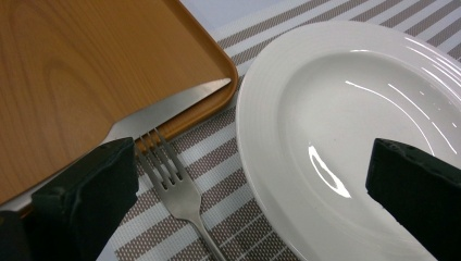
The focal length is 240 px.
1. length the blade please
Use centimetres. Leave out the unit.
10.7
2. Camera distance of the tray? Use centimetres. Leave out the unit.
20.1
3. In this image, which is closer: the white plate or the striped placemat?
striped placemat
